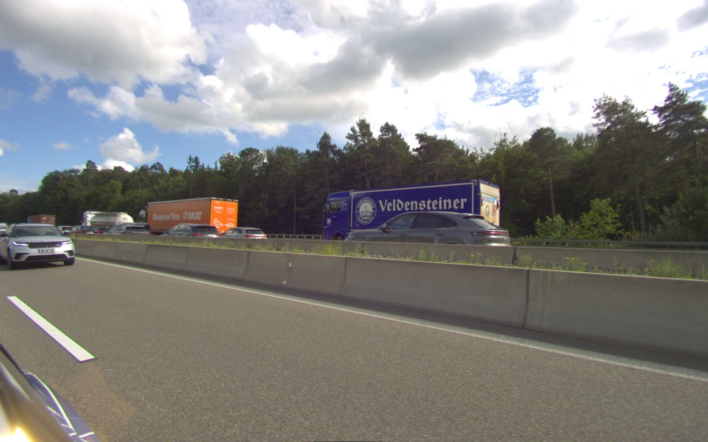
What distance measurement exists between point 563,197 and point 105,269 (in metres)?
51.2

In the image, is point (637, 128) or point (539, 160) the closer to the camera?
point (637, 128)

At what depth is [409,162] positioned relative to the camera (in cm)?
5720

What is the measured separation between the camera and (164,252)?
13273mm

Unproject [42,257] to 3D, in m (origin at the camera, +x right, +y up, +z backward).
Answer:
(-12.93, -1.54, -15.55)

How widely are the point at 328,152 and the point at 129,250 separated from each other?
168 ft

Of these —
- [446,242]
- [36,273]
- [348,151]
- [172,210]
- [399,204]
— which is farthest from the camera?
[348,151]

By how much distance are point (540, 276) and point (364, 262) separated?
3135 mm

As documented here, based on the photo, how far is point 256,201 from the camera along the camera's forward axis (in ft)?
262

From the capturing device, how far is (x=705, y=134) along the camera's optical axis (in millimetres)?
37324

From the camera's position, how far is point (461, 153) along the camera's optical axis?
58.8m

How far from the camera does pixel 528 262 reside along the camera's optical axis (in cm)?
638

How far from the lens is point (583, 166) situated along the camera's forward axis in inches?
2064

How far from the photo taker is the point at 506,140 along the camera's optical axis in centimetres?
4796

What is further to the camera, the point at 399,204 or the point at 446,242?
the point at 399,204

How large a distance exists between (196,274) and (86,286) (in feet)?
8.93

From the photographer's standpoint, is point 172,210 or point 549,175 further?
point 549,175

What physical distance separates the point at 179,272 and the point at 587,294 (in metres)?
11.1

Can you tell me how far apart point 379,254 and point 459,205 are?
922cm

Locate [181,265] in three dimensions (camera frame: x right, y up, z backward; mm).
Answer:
(-5539, -1472, -12209)

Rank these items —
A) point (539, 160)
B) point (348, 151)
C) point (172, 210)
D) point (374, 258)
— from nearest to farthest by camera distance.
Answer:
point (374, 258) → point (172, 210) → point (539, 160) → point (348, 151)

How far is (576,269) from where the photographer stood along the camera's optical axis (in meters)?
5.42

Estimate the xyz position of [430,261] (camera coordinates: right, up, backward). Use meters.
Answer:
(1.50, -0.74, -6.73)
